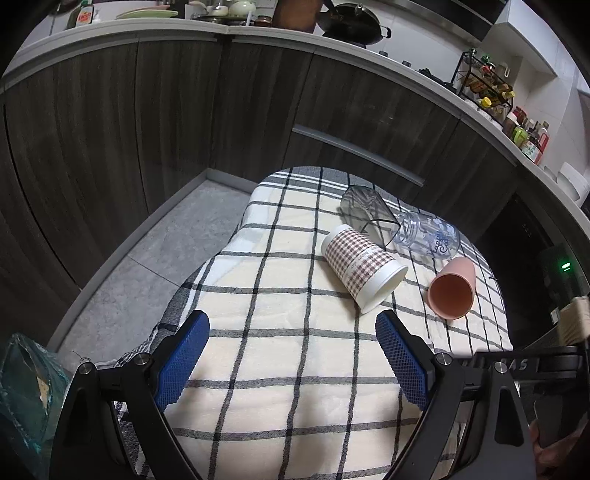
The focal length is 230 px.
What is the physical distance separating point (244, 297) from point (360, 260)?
12.8 centimetres

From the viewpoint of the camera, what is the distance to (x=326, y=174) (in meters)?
0.466

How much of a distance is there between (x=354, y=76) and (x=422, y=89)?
0.827ft

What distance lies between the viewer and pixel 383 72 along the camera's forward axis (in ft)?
1.857

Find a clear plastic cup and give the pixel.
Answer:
[427,235]

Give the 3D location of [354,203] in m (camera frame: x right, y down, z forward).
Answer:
(0.094, -0.073, 0.334)

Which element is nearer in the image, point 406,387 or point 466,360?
point 406,387

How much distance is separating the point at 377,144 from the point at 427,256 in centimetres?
60.9

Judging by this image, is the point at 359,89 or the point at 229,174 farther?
the point at 229,174

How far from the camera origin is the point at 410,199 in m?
0.876

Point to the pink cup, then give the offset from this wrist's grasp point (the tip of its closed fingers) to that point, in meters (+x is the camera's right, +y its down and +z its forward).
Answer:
[451,291], offset (0.240, 0.026, 0.147)

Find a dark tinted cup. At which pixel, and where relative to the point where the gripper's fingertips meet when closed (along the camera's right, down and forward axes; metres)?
[363,213], offset (0.105, -0.090, 0.195)

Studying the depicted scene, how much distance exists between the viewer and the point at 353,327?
0.783 feet

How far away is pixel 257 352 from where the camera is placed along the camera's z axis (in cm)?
19.6

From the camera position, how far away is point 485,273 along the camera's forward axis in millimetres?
394

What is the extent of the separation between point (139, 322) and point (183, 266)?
0.272 meters

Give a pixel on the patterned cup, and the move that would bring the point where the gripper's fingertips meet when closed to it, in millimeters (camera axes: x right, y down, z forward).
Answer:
(363, 269), offset (74, -15, 98)

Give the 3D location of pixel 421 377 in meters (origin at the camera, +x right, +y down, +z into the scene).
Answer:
(0.047, 0.046, 0.063)

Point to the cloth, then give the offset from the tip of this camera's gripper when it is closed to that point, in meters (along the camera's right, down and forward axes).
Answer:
[280,332], offset (-0.012, 0.046, 0.085)

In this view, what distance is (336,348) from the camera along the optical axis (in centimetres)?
21.8

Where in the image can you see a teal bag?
[26,384]

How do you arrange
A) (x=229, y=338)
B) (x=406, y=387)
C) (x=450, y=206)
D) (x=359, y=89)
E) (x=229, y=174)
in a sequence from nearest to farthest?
(x=406, y=387) < (x=229, y=338) < (x=359, y=89) < (x=450, y=206) < (x=229, y=174)

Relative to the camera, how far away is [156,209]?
2.637 ft
